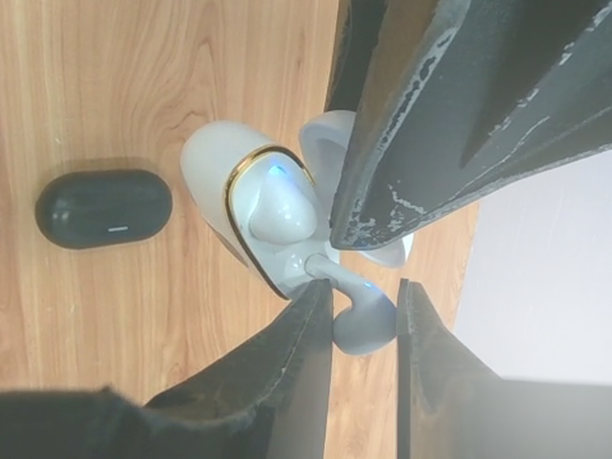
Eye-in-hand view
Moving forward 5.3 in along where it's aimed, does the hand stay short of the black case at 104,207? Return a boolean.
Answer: False
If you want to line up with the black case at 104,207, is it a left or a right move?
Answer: Looks like left.
